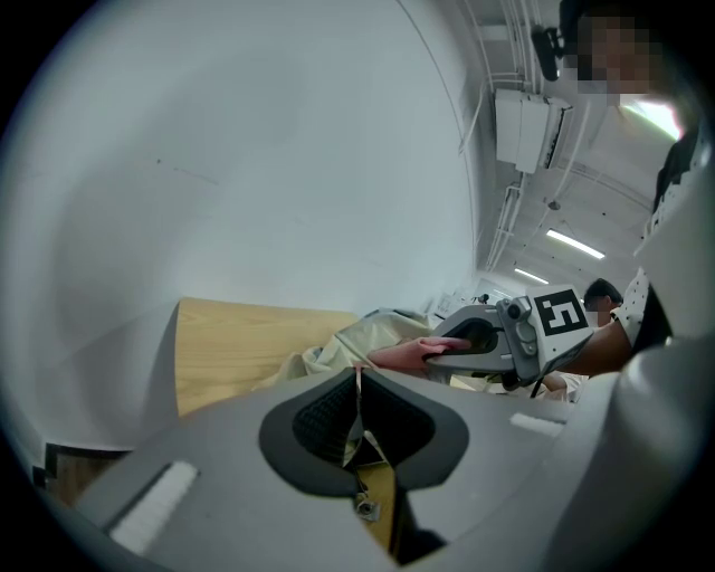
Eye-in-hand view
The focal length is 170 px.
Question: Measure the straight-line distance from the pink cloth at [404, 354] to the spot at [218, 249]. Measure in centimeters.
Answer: ~41.0 cm

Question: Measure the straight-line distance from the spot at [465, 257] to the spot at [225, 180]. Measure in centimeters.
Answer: ~290.7 cm

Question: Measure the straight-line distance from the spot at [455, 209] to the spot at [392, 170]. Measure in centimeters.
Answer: ~101.0 cm

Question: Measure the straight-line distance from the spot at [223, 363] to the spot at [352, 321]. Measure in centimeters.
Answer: ~47.5 cm

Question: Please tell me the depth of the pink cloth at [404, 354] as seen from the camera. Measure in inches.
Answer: ~7.3 in

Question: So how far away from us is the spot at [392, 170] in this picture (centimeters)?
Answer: ~57.7 cm

